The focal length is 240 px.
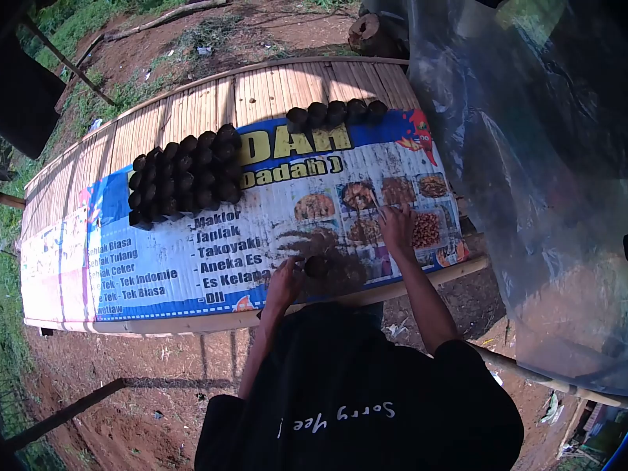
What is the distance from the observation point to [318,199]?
677 mm

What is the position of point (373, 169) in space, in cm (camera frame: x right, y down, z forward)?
(18.2, -20.2, 69.9)

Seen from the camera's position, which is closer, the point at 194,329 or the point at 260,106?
the point at 194,329

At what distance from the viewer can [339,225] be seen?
67.4 centimetres

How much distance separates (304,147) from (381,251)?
0.385 meters

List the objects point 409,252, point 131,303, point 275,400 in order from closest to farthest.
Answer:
point 275,400 → point 409,252 → point 131,303

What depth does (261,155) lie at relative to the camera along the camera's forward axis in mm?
689

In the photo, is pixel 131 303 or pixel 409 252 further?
pixel 131 303

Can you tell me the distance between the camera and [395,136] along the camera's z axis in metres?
0.714

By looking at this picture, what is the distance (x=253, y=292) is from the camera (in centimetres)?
64.9

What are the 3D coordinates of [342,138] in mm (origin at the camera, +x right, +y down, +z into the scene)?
(90, -305, 708)

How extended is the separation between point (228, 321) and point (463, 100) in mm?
1144

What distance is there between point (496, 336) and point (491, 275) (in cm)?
57.2

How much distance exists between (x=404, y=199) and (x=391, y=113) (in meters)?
0.317

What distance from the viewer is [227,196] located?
0.608m

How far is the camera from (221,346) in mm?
1360

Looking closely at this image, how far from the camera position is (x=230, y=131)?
63.3 centimetres

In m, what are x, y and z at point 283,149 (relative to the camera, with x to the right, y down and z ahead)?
(-0.093, -0.258, 0.690)

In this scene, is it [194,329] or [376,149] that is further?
[376,149]

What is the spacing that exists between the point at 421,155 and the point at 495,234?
50.7 cm

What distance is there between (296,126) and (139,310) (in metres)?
0.789

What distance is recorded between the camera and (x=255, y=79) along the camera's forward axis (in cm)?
72.9

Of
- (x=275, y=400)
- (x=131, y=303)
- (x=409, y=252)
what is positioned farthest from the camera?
(x=131, y=303)
